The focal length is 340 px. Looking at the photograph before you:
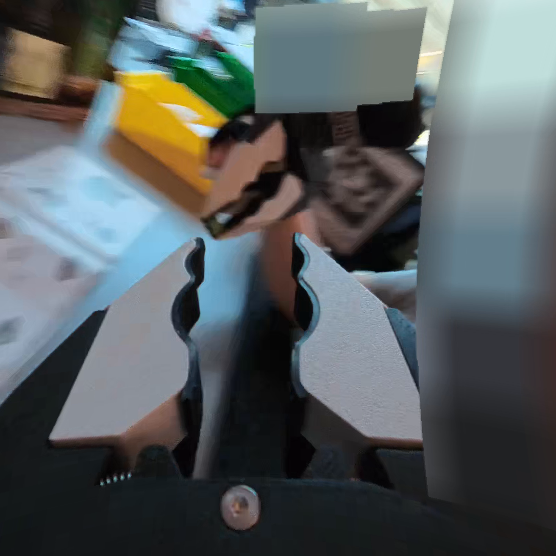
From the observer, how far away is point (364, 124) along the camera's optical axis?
0.278 m

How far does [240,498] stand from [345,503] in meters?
0.016

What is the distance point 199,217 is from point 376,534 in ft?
2.052

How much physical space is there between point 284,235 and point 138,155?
378 mm

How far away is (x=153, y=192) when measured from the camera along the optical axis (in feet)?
1.923

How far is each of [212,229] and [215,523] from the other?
0.198 m

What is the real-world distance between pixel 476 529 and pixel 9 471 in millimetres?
75

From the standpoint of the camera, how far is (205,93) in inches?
34.72

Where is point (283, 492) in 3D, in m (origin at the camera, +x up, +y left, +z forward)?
(-0.032, 0.000, 0.053)

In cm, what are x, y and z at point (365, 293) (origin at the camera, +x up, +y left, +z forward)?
(-0.4, -2.5, 10.2)

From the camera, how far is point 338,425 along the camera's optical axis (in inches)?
2.66

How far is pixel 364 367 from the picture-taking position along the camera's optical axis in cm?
7.9

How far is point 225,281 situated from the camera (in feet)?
1.805

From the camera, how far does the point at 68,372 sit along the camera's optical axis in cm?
7.3

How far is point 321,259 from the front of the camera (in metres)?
0.117

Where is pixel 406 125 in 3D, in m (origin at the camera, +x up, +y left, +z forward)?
(0.112, -0.091, 0.253)

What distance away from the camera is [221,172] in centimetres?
23.2
